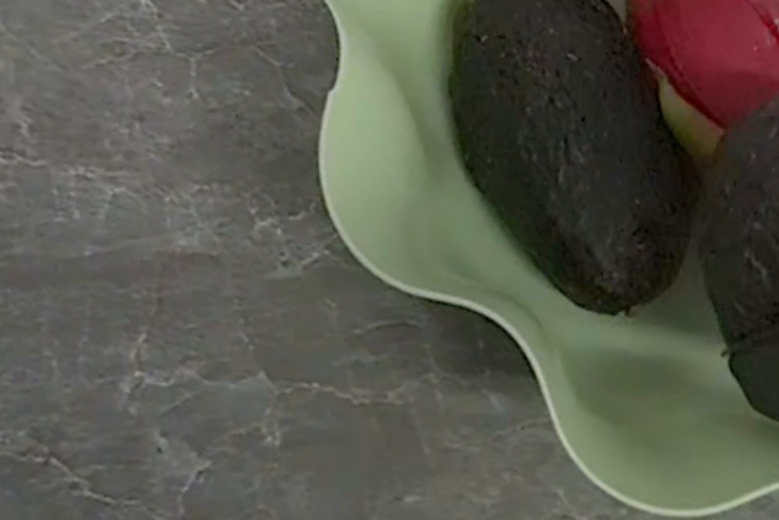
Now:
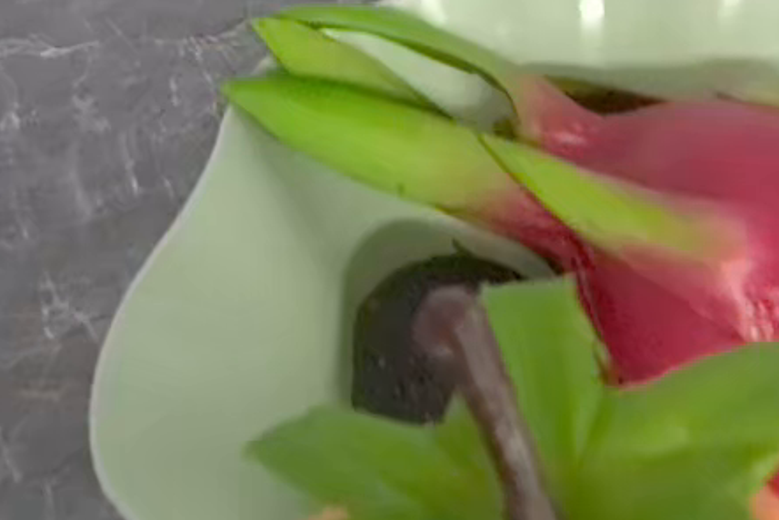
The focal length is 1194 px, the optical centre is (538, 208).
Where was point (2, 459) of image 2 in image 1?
[157, 32]
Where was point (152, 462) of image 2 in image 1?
out of view
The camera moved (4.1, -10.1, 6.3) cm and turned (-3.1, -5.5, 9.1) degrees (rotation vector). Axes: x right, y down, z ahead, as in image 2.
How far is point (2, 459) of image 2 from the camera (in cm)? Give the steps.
Same point in image 1: (157, 32)
Lens distortion: small, but non-square pixels can throw off triangulation
Estimated depth ~ 26.9 cm
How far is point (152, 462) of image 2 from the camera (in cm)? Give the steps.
Same point in image 1: out of view, so can't triangulate
Estimated depth ~ 21.6 cm
